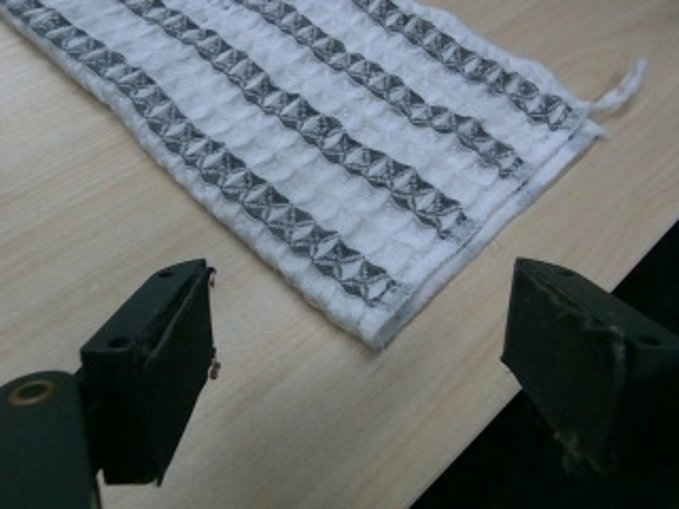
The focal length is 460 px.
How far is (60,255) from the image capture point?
0.433 feet

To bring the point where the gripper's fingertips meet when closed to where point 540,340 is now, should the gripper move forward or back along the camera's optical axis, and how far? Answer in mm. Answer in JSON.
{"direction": "back", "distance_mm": 31}

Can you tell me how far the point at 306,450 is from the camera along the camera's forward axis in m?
0.111

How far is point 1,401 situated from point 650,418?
3.48 inches

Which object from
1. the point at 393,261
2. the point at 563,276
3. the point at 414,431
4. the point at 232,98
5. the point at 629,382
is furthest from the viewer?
the point at 232,98

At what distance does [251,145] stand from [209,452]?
0.098 metres

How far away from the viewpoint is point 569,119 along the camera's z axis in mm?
176

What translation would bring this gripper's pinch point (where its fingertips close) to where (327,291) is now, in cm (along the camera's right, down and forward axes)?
(-1.0, 0.4, 1.7)

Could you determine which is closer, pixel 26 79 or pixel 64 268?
pixel 64 268

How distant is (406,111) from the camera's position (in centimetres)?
17.0

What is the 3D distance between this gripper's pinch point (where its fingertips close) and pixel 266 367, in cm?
3.6

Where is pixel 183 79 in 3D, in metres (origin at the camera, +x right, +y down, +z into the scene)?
(-0.059, -0.066, 0.171)

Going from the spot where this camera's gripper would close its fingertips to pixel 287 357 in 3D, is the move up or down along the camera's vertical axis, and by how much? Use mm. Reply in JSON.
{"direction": "down", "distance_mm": 21}

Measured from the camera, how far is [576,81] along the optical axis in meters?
0.191

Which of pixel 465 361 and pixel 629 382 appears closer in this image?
pixel 629 382

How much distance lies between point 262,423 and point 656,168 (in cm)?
16.3

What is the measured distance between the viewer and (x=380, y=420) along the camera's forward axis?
0.116 metres

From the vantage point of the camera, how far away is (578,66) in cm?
19.6

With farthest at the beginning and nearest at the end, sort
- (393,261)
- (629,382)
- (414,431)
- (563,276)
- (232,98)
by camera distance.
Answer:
(232,98) → (393,261) → (414,431) → (563,276) → (629,382)

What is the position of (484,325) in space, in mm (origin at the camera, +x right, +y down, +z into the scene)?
(41, 20, 133)

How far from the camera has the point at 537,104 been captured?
179mm

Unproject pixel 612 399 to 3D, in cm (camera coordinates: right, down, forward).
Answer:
(3.8, 2.1, 6.6)

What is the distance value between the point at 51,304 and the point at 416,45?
6.41 inches

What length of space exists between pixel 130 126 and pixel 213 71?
0.127 feet

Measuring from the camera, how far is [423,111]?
0.562ft

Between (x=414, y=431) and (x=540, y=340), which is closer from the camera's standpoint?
(x=540, y=340)

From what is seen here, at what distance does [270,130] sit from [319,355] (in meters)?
0.082
